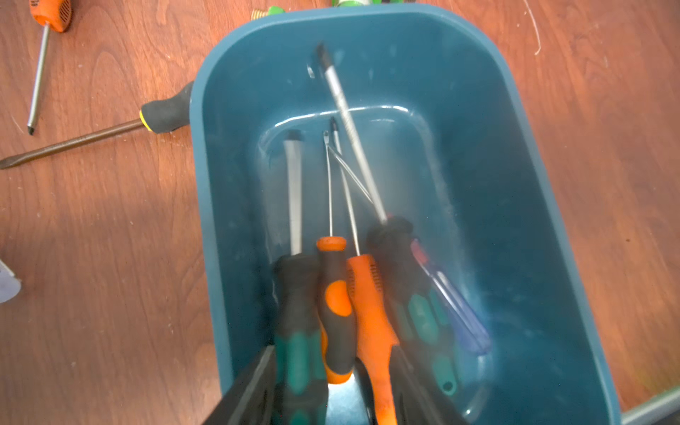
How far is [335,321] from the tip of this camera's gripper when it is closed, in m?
0.032

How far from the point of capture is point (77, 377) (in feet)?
0.478

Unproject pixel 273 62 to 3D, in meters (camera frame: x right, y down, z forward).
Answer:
(-0.035, -0.082, 0.135)

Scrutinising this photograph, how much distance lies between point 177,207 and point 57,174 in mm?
82

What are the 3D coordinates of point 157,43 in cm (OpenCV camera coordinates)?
(-13.6, -12.4, 18.2)

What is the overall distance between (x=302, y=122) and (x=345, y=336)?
0.447ft

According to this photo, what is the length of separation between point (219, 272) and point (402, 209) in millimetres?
124

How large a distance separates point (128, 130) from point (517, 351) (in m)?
0.291

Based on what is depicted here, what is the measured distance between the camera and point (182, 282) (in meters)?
0.158

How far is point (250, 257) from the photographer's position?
141mm

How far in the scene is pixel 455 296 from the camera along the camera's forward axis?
0.533 ft

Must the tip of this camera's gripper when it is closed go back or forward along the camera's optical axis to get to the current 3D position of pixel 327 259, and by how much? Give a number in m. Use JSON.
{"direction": "forward", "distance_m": 0.043}

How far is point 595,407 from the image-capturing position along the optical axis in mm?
107

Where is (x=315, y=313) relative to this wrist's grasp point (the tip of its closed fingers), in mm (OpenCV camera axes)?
(-11, -4, 28)

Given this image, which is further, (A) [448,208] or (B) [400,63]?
(A) [448,208]

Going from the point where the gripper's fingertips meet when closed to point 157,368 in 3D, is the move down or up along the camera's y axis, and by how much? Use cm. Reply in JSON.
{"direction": "down", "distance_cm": 3.9}

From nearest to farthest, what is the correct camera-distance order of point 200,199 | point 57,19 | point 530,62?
point 200,199 → point 57,19 → point 530,62

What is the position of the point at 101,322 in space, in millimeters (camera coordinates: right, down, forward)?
(-149, 63, 151)

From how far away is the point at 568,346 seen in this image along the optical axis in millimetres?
117

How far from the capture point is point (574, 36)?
216 millimetres

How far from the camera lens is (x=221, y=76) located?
0.118 meters

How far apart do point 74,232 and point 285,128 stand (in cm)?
15.4

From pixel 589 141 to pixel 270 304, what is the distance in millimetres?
285

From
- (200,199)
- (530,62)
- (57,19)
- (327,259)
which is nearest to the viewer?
(200,199)

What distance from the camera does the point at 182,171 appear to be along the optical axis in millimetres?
168

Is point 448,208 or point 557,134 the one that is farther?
point 557,134

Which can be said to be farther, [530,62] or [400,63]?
[530,62]
